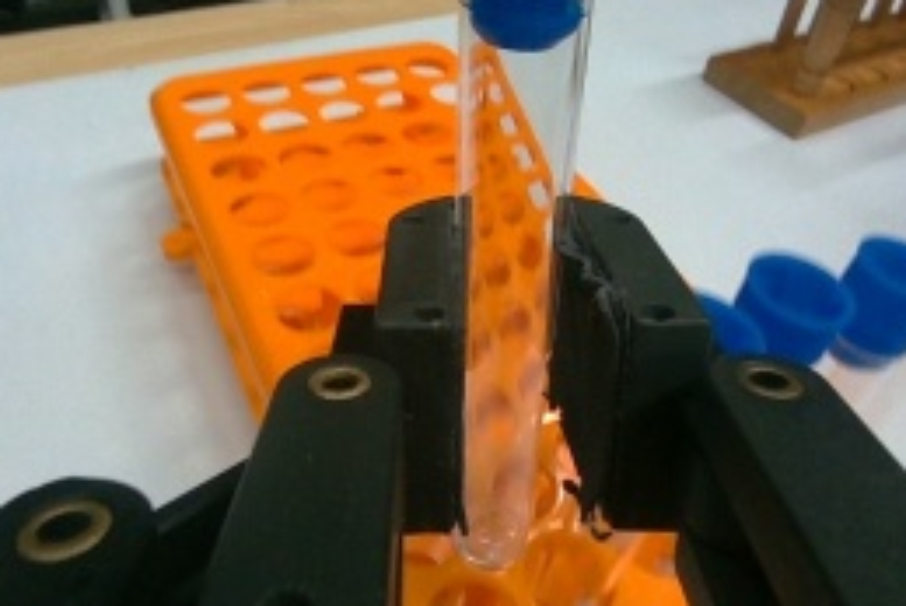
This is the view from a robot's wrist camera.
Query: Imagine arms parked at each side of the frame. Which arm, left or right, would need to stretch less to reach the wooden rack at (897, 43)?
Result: Right.
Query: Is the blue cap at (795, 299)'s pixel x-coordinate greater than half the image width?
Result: Yes.
